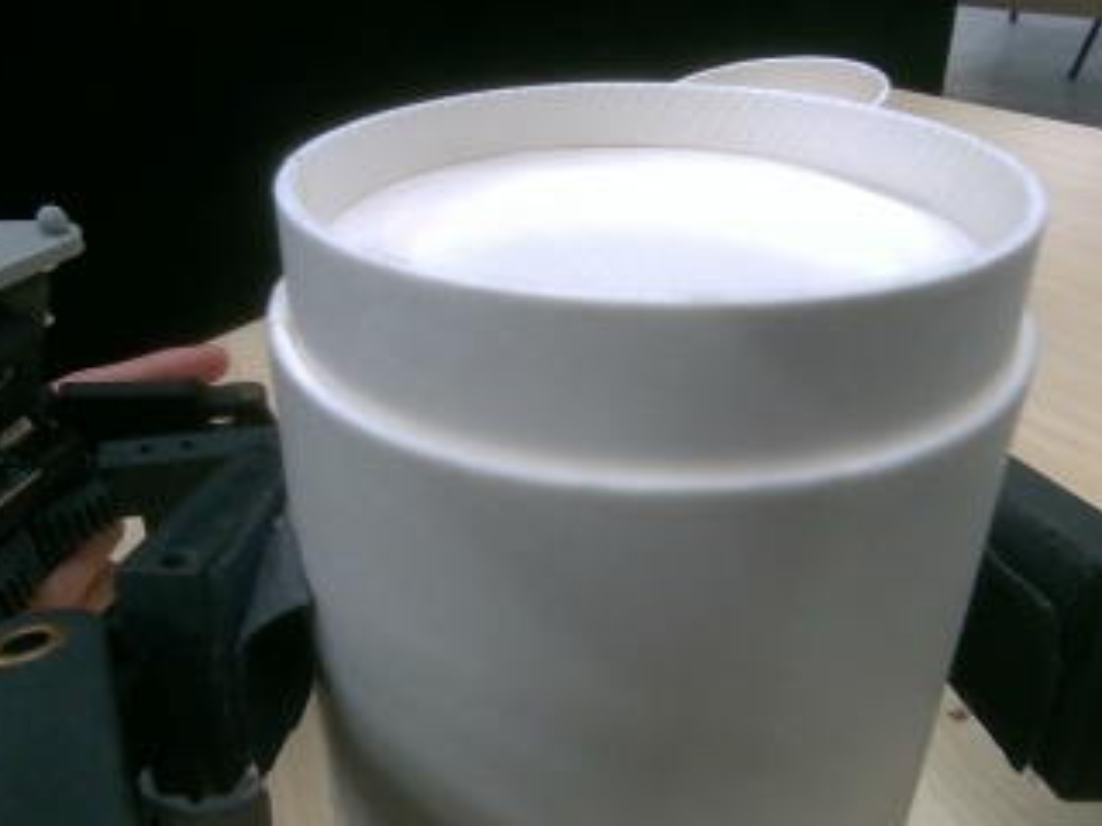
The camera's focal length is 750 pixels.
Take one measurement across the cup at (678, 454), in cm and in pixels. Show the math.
Real span ≈ 5.5 cm
Edges: (287, 454), (1003, 454)
Span in pixels = 1003 − 287 = 716 px
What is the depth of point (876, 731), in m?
0.063
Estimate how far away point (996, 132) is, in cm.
45.5
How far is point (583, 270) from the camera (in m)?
0.070
